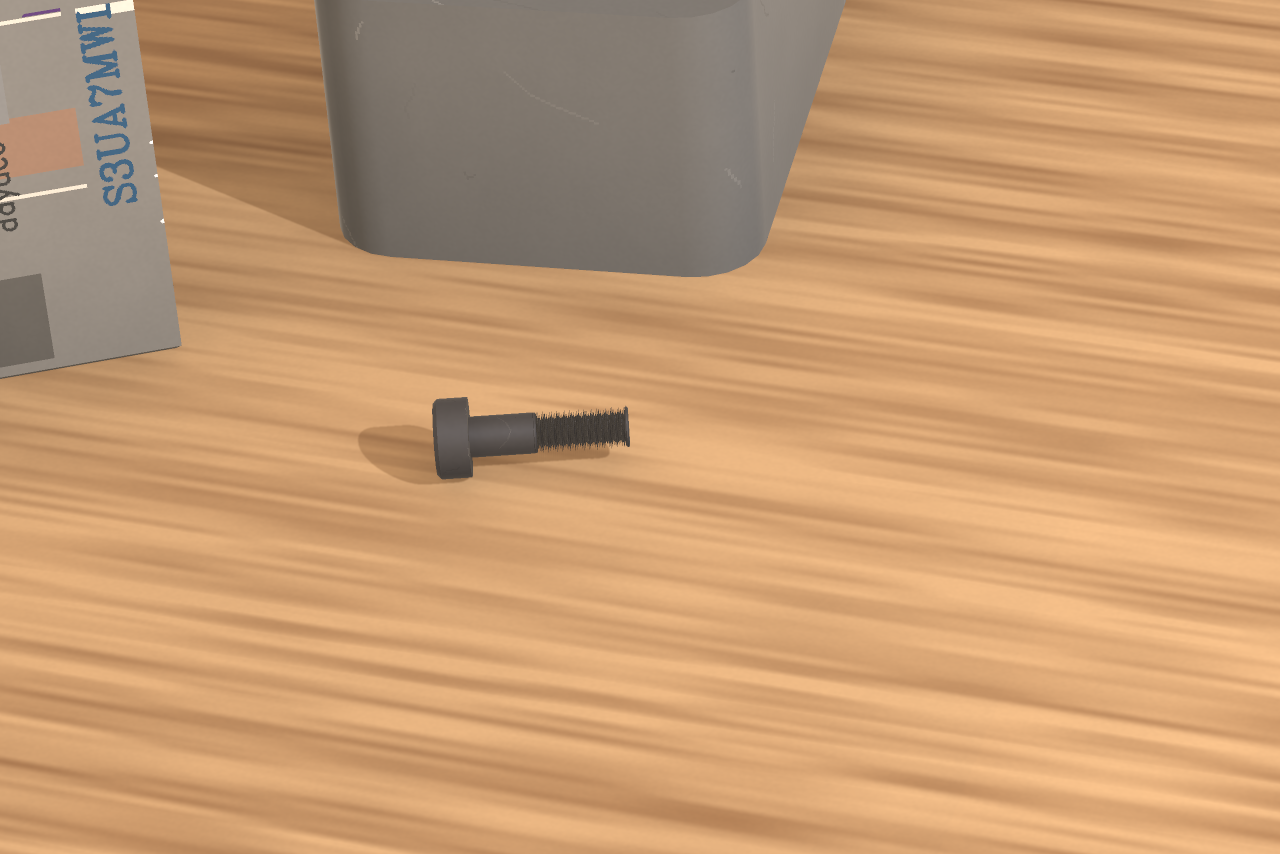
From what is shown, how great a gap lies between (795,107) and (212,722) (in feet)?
0.514

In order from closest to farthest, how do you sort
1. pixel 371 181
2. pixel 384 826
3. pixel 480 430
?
pixel 384 826, pixel 480 430, pixel 371 181

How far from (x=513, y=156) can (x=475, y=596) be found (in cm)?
8.3

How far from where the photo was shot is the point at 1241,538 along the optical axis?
63.7 cm

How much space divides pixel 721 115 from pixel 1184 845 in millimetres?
147

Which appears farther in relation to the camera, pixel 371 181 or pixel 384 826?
pixel 371 181

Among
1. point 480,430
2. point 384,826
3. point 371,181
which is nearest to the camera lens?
point 384,826

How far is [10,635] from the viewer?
63.5cm

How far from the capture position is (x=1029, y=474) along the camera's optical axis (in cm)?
65.1

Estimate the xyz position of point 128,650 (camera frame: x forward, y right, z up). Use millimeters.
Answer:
(631, -69, -30)

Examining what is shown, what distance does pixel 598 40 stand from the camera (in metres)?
0.675

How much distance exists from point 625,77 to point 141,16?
122 mm

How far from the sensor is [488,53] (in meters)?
0.680

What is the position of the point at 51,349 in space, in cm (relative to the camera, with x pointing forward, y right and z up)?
(68.3, -8.6, 1.1)

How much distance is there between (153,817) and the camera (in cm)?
60.2

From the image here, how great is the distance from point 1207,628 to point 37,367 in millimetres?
179

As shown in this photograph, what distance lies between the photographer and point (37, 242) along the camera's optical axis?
0.672m

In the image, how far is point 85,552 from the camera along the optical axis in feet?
2.131

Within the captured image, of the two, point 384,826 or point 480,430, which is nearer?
point 384,826

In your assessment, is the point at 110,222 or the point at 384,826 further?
the point at 110,222

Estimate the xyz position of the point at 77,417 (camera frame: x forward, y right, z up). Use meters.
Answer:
(0.676, -0.082, 0.001)

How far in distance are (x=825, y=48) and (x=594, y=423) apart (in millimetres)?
112

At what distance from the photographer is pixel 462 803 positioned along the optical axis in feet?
1.972
